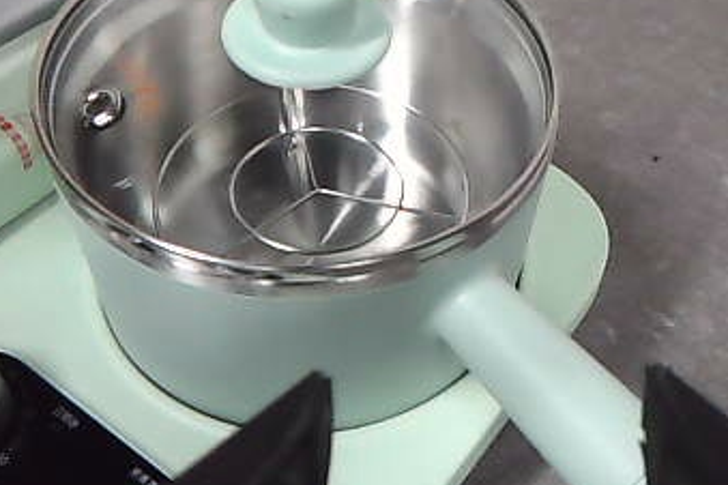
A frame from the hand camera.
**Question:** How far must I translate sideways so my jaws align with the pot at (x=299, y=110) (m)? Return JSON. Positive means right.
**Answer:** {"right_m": -0.066}

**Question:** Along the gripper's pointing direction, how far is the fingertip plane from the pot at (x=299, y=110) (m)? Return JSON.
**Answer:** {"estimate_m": 0.221}

